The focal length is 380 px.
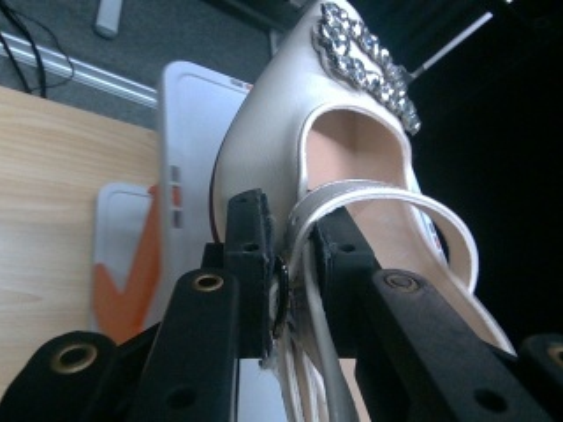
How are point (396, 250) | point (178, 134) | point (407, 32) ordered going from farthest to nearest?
point (407, 32)
point (178, 134)
point (396, 250)

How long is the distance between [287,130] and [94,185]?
0.272 m

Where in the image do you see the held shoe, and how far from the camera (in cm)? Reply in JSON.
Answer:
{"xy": [287, 113], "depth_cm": 14.6}

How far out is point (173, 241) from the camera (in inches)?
7.04

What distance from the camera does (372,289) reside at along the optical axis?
0.242 ft

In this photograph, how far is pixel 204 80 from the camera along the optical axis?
24.1 cm

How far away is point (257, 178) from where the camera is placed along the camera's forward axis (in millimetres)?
136

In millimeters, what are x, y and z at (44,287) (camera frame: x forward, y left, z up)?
(284, 187, -61)

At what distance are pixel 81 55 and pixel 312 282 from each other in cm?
130.2

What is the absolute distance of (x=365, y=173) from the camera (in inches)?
6.87

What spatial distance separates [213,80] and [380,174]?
134 mm

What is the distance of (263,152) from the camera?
0.139 m

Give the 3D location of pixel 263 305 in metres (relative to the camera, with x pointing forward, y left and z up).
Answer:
(0.080, 0.004, -0.020)

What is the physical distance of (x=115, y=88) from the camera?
3.791 feet

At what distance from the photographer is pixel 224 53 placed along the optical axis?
61.23 inches

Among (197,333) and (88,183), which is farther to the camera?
(88,183)

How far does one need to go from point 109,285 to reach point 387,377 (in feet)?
0.874

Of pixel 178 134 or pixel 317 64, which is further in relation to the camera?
pixel 178 134
